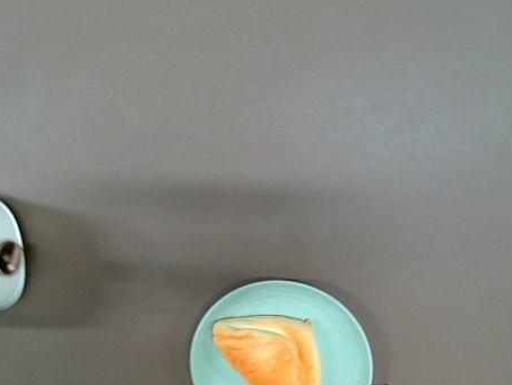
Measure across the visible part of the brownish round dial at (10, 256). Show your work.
Real size ≈ 3.7 cm
Edge pixels: (10, 241), (10, 274)
Size in the image = 274 - 241 = 33 px
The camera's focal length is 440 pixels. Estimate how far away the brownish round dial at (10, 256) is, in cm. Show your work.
Depth = focal length · real size / size in the image = 440 · 3.7 / 33 = 49.3 cm
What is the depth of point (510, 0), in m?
0.413
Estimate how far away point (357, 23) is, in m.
0.431
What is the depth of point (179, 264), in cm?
49.2
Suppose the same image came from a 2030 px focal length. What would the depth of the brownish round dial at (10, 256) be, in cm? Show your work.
Depth = focal length · real size / size in the image = 2030 · 3.7 / 33 = 227.6 cm
